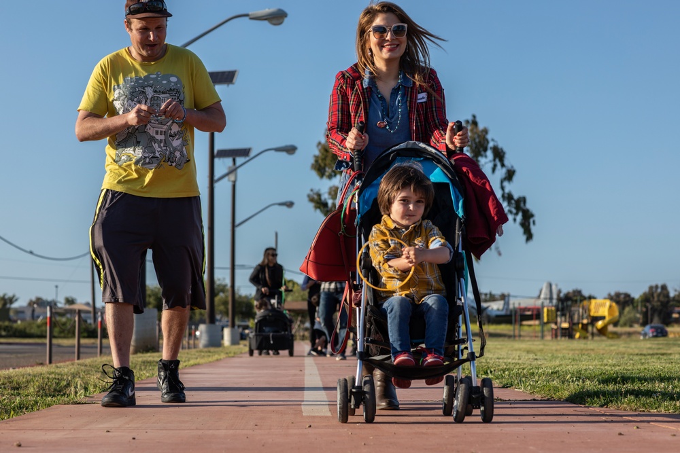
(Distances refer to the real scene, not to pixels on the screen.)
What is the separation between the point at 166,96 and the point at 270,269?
10517mm

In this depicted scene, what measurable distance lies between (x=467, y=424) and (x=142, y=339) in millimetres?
12894

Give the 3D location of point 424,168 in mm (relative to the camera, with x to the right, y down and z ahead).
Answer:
(500, -341, 5082)

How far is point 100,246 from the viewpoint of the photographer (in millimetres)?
5234

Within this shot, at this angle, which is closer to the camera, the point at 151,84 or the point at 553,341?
the point at 151,84

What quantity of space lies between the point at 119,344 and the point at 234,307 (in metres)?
32.7

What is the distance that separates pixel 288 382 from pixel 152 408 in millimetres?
2534

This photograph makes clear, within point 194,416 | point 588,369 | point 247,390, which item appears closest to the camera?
point 194,416

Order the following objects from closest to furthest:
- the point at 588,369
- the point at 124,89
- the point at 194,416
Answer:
the point at 194,416 → the point at 124,89 → the point at 588,369

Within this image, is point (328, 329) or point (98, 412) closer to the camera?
point (98, 412)

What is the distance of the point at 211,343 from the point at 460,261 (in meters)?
22.2

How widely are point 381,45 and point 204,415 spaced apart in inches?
99.9

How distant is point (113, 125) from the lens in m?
5.16

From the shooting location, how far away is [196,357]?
13492mm

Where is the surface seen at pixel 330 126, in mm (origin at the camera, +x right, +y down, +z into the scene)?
(-59, -642, 5527)

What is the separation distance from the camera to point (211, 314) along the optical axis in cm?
2828

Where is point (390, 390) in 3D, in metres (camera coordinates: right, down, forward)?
(0.30, 0.97, 5.12)

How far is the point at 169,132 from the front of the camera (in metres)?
5.41

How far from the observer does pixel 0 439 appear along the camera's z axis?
3.71 m

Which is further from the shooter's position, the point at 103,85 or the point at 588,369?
the point at 588,369

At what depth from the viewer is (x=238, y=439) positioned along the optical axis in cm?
368

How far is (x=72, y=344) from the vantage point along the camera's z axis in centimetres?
3042

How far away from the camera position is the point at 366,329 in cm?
467
